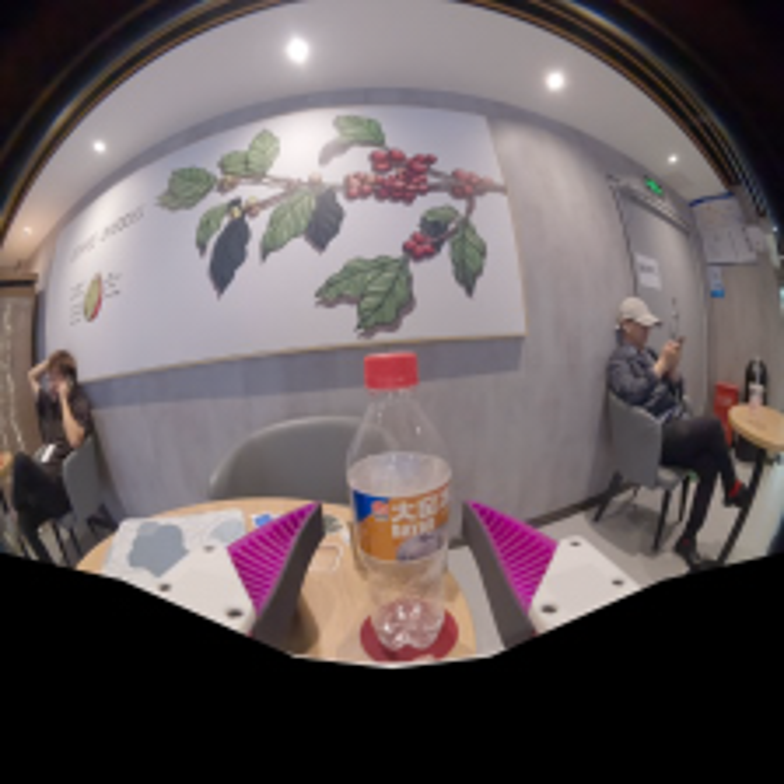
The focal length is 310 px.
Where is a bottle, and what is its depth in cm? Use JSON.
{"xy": [397, 470], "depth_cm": 16.1}
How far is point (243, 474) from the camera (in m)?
0.931
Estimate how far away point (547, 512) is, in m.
1.444
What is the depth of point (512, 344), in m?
1.277
